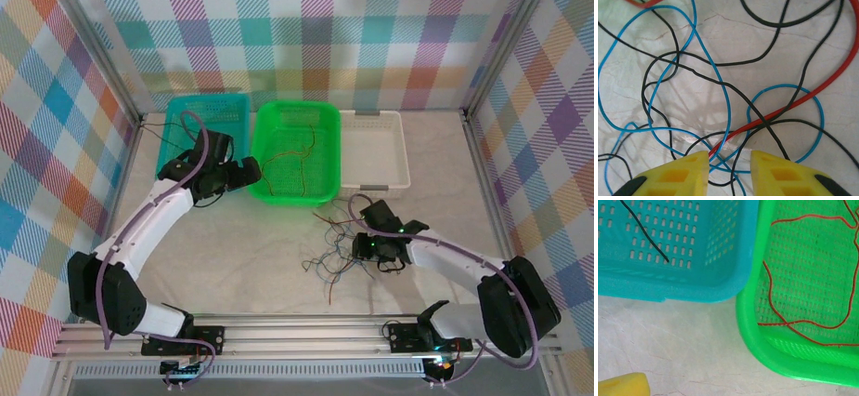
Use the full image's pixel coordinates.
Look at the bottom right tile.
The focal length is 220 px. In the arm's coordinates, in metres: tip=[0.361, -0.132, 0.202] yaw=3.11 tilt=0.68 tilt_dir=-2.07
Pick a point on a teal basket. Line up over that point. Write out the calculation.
Teal basket: at (692, 288)
Going straight down, the gripper lands at: (704, 352)
Offset right in the image ≈ -0.023 m
Offset up in the image ≈ 0.054 m
Image right, in the arm's axes = (cos(yaw), sin(yaw)) = (cos(3.11), sin(3.11)) = (-1.000, 0.032)
Image up, in the arm's axes = (-sin(yaw), cos(yaw)) = (-0.032, -1.000)
Move = offset right * image right + offset up * image up = -0.023 * (-1.000, 0.032) + 0.054 * (-0.032, -1.000) = (0.021, -0.055) m
Target = tip + move = (0.361, -0.132) + (0.021, -0.055) = (0.382, -0.187) m
Distance to move = sqrt(0.021^2 + (-0.055)^2) = 0.059 m
Lined up before moving (within 0.02 m)? 0.059 >= 0.02, so no
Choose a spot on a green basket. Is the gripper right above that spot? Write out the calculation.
Green basket: at (802, 362)
Going straight down, the gripper lands at: (704, 352)
Offset right in the image ≈ 0.078 m
Offset up in the image ≈ -0.006 m
Image right, in the arm's axes = (cos(yaw), sin(yaw)) = (cos(3.11), sin(3.11)) = (-1.000, 0.032)
Image up, in the arm's axes = (-sin(yaw), cos(yaw)) = (-0.032, -1.000)
Move = offset right * image right + offset up * image up = 0.078 * (-1.000, 0.032) + (-0.006) * (-0.032, -1.000) = (-0.078, 0.008) m
Target = tip + move = (0.361, -0.132) + (-0.078, 0.008) = (0.283, -0.124) m
Distance to move = sqrt((-0.078)^2 + 0.008^2) = 0.078 m
Lined up (within 0.02 m)? 0.078 >= 0.02, so no
